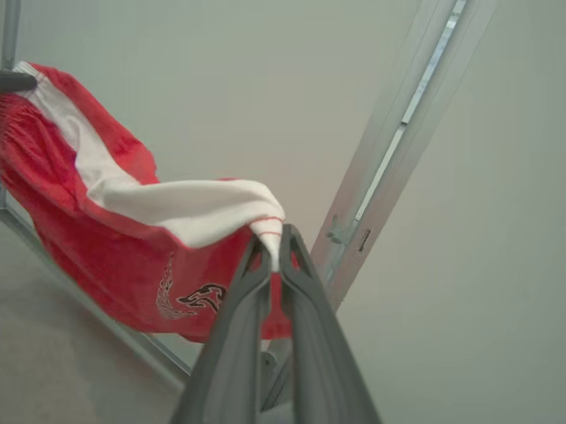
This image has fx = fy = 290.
- depth from camera for the surface at 365,348
Answer in cm.
- I'd say 37.7 centimetres.
- The surface at 401,380 vs the surface at 558,153: how much deeper into the scene is the first? Answer in cm.
- 9.8 centimetres behind.
- What's the camera's distance to the surface at 561,373? Answer in cm.
- Close to 28.9 centimetres.
- Please tell me the depth of the surface at 468,214 as seen from the camera. Answer in cm.
- About 30.6 centimetres.
- Give me the depth of the surface at 282,124. Answer in cm.
- Estimated at 37.2 centimetres.
- The surface at 499,221: more than 10 centimetres from the lens or not? Reply YES or NO.
- YES
